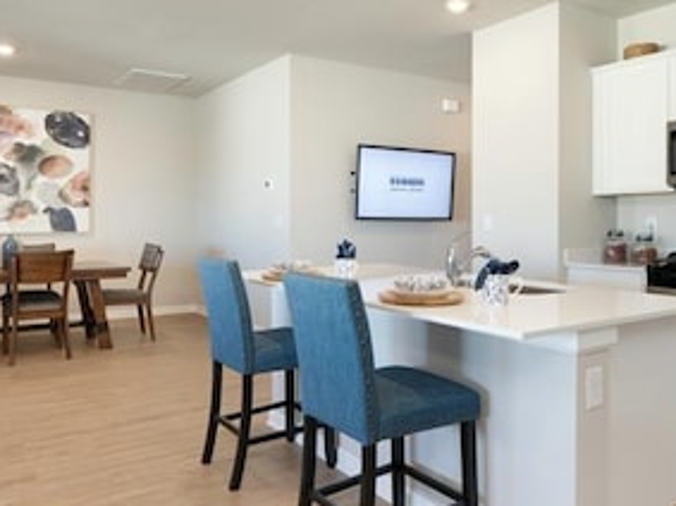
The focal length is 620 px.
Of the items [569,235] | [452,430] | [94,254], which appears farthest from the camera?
[94,254]

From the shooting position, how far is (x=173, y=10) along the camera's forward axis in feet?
14.1

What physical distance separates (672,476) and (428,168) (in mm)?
4243

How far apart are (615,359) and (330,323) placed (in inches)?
37.0

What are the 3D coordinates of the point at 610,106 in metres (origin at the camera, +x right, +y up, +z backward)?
(1.86, 1.01, -4.14)

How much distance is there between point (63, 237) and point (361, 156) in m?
3.40

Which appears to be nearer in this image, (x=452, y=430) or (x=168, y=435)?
(x=452, y=430)

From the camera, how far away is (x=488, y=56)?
4.60 m

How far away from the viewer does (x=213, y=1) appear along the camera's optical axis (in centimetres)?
410

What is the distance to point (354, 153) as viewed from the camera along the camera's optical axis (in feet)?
19.0

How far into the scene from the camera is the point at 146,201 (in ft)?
23.6

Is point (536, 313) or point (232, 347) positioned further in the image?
point (232, 347)

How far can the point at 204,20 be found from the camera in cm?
452

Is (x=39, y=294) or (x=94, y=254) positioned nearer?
(x=39, y=294)

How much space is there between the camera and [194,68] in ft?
19.6

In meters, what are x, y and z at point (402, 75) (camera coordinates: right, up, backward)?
(0.64, 1.78, -6.06)

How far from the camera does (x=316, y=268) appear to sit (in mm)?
3400

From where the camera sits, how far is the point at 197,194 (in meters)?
7.42

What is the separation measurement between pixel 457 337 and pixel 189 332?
4455 millimetres

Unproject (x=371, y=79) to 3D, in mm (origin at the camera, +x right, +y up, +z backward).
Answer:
(326, 1673, -5874)

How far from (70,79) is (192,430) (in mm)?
4557

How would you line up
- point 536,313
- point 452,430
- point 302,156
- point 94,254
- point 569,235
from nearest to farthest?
point 536,313
point 452,430
point 569,235
point 302,156
point 94,254

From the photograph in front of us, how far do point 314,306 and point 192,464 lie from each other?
4.61 feet
